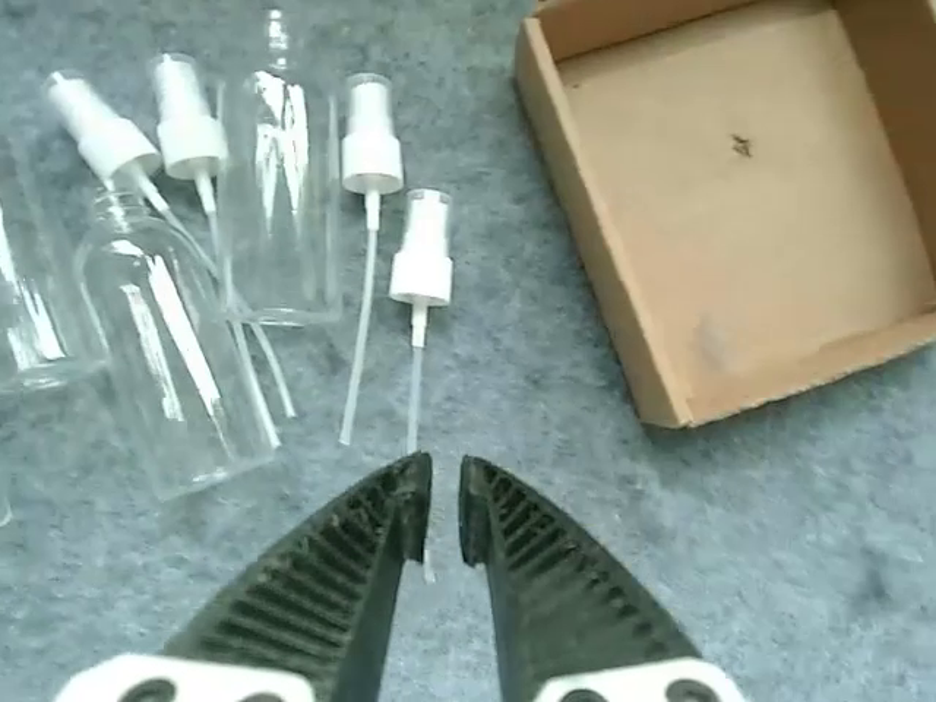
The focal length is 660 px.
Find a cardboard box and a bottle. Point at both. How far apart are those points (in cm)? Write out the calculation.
Cardboard box: pixel (739, 146), depth ≈ 27.4 cm
Bottle: pixel (193, 413), depth ≈ 25.1 cm
Difference in the image plane ≈ 24.1 cm
Depth difference = 27.4 - 25.1 = 2.3 cm
Straight-line distance = √(difference in the image plane² + depth difference²) = √(24.1² + 2.3²) = 24.2 cm
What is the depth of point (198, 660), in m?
0.077
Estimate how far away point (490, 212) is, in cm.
26.5
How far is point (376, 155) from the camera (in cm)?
24.2
